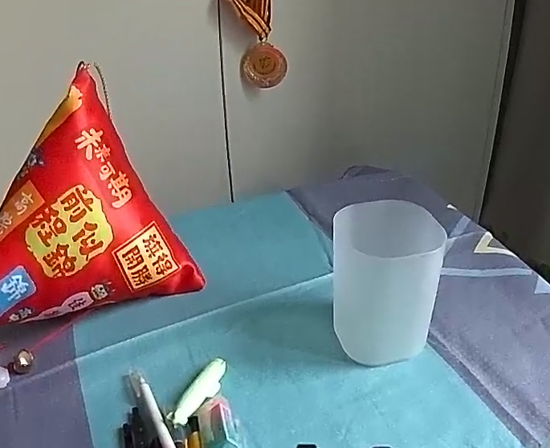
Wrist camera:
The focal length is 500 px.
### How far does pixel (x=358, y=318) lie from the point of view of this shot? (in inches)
12.6 inches.

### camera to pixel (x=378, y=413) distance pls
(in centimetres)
29.6 centimetres.

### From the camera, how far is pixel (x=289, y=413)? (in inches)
11.8 inches.

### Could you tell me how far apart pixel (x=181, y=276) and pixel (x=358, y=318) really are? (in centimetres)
16.1 centimetres.

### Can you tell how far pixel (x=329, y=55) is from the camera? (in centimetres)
72.9 centimetres.

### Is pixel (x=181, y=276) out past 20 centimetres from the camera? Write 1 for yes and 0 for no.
1

